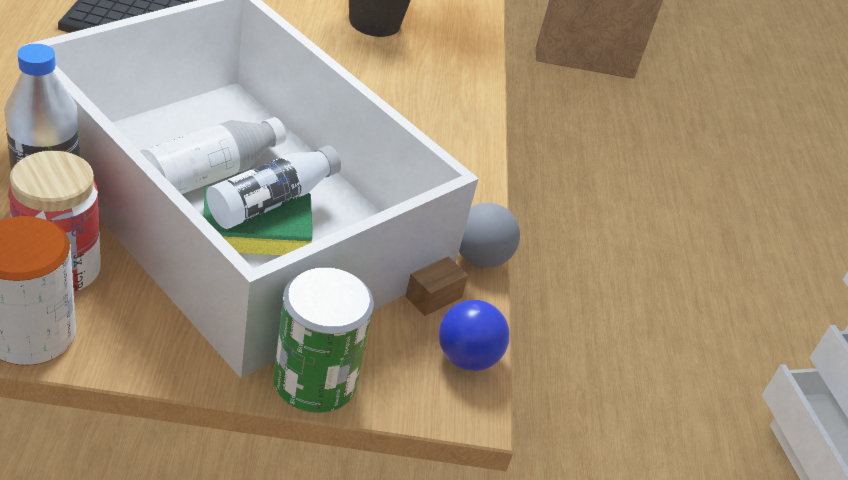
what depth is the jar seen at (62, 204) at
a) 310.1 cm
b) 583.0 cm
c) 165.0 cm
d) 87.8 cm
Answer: d
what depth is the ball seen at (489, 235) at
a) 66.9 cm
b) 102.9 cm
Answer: b
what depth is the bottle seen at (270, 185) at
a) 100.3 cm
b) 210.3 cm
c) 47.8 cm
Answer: a
